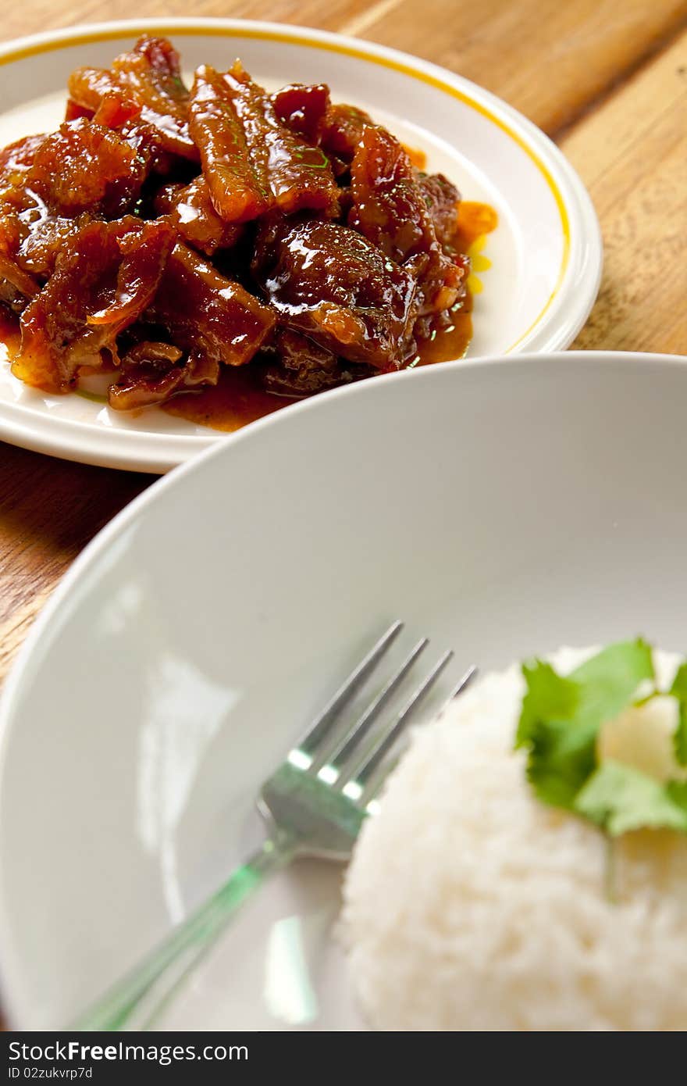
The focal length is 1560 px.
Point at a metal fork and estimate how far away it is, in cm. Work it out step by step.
Location: (293, 827)
Endpoints: (114, 1030), (446, 651)
Apparent span = √((446 - 114)² + (1030 - 651)²) = 504 px
Physical span ≈ 11.3 cm
Distance = focal length · physical span / apparent span = 1560 · 11.3 / 504 = 35.0 cm
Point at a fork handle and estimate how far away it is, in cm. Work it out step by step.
Location: (183, 947)
Endpoints: (103, 1030), (292, 838)
Apparent span = √((292 - 103)² + (1030 - 838)²) = 269 px
Physical span ≈ 5.5 cm
Distance = focal length · physical span / apparent span = 1560 · 5.5 / 269 = 31.9 cm
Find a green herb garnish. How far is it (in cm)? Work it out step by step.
Location: (576, 738)
Endpoints: (550, 665), (635, 827)
Apparent span = √((635 - 550)² + (827 - 665)²) = 183 px
Physical span ≈ 3.8 cm
Distance = focal length · physical span / apparent span = 1560 · 3.8 / 183 = 32.4 cm
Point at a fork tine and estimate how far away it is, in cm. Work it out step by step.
Location: (389, 734)
Endpoints: (341, 790), (452, 649)
Apparent span = √((452 - 341)² + (790 - 649)²) = 179 px
Physical span ≈ 4.1 cm
Distance = focal length · physical span / apparent span = 1560 · 4.1 / 179 = 35.7 cm
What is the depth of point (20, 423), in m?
0.456
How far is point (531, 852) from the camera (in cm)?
32.5
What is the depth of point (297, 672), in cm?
36.8
